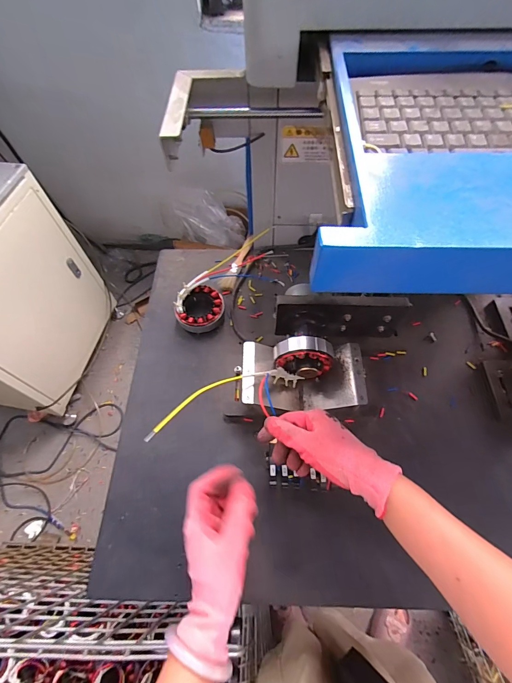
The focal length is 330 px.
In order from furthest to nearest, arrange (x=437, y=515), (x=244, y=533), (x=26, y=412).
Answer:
(x=26, y=412)
(x=244, y=533)
(x=437, y=515)

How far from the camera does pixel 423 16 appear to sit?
1.062 feet

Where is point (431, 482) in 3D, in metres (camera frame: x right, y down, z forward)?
(0.254, 0.203, 0.477)

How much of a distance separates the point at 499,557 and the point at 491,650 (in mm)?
67

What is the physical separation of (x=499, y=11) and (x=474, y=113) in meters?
0.12

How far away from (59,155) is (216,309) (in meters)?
1.41

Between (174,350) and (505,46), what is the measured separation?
56.7cm

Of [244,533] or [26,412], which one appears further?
[26,412]

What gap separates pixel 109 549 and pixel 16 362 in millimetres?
831

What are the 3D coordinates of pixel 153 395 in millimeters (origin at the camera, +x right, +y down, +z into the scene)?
(-167, 88, 537)

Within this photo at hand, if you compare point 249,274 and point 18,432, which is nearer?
point 249,274

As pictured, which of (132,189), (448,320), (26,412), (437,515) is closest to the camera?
(437,515)

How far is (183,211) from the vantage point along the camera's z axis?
1.28 m

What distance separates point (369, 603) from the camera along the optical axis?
402 millimetres

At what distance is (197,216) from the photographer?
4.268 ft

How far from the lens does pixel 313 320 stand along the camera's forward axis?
507mm

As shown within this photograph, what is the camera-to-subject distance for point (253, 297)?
639 mm

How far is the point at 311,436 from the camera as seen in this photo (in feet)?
1.15

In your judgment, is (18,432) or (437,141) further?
(18,432)

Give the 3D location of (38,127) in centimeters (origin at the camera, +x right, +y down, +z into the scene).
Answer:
(-89.7, -88.4, 136.4)

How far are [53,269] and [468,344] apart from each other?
120.4cm

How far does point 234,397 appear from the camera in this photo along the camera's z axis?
0.53m

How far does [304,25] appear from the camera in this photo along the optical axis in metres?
0.34
